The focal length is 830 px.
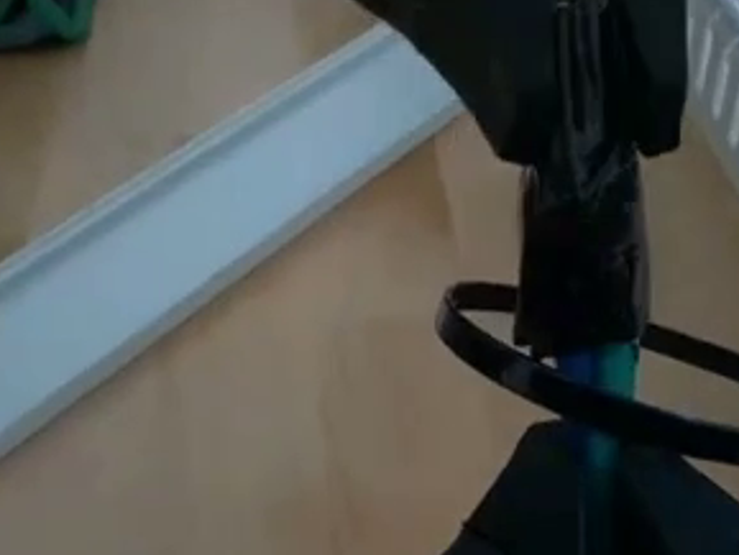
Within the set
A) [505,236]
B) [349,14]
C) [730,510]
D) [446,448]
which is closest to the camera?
[730,510]

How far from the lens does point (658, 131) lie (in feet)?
0.311

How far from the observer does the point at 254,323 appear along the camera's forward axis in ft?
0.803

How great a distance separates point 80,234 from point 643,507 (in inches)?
8.75

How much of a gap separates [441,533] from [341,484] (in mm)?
28

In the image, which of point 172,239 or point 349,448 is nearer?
point 349,448

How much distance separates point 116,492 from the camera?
0.708 ft

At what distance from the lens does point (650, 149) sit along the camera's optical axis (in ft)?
0.315

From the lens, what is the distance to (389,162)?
28.0 cm

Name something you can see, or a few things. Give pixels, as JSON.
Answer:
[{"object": "black ziptie", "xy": [663, 377]}]

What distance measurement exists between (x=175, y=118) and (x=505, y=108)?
22.6cm

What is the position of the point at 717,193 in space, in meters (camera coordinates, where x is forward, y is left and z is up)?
(0.259, -0.114, 0.028)

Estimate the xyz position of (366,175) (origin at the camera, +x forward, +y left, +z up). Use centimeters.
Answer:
(27.5, 0.0, 3.3)

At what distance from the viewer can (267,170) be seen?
0.277 meters

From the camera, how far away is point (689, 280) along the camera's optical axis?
24.0 cm

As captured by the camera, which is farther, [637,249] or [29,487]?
[29,487]

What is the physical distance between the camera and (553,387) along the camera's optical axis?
0.094 m

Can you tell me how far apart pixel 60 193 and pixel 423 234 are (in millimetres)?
119
